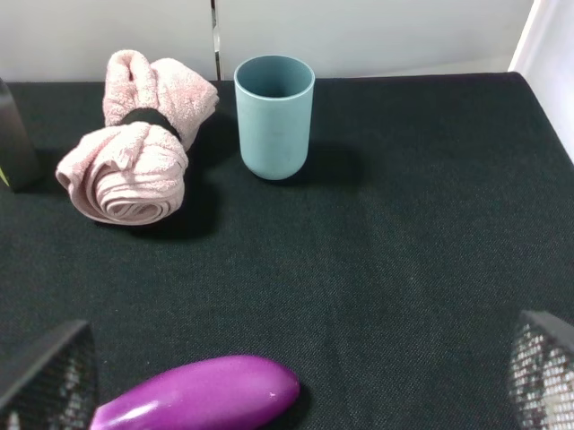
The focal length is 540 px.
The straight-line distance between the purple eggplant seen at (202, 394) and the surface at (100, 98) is 39.4 cm.
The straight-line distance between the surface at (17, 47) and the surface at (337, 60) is 36.5 cm.
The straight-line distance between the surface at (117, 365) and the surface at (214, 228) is 14.6 cm.
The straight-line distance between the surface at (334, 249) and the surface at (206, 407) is 19.0 cm.
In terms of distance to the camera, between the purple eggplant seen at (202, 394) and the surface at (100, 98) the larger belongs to the surface at (100, 98).
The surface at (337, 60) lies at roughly 66.7 cm from the camera.
